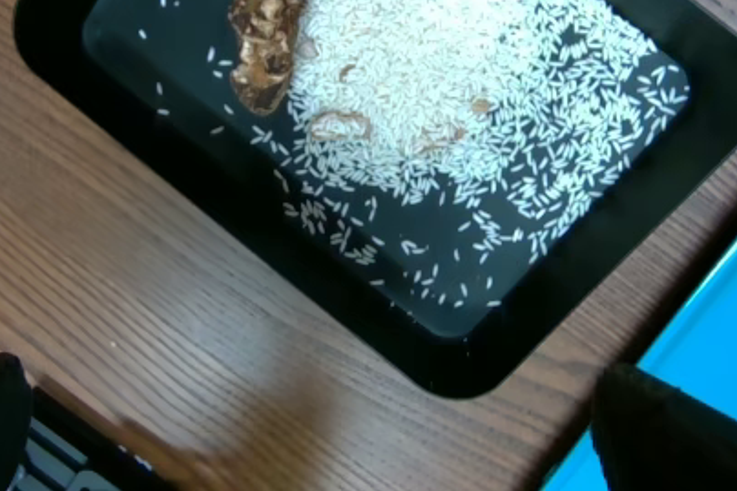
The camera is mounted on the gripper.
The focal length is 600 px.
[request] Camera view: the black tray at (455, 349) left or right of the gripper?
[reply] Right.
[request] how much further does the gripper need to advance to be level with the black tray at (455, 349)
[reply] 15.2 cm.
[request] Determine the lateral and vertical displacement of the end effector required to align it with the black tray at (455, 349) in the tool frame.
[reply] Right by 6.9 cm and down by 12.9 cm.
